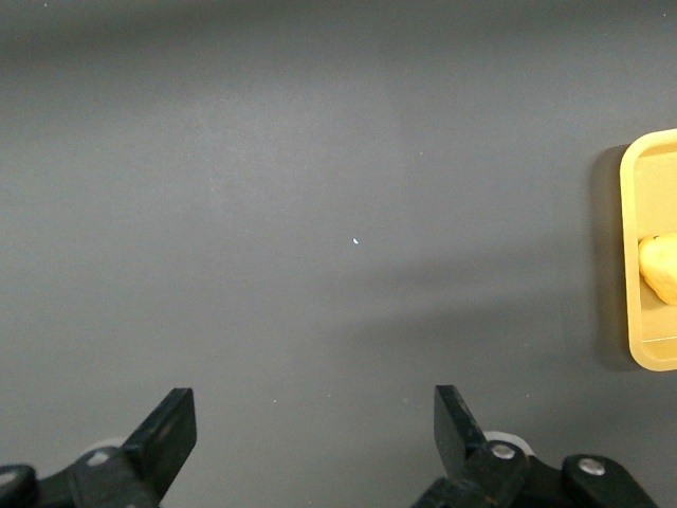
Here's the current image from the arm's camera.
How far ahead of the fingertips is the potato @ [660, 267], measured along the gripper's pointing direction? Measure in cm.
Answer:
27.1 cm ahead.
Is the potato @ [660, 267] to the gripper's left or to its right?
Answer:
That's right.
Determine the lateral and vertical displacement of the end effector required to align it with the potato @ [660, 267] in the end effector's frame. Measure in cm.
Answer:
You'd move 34.8 cm to the right and 2.9 cm up.
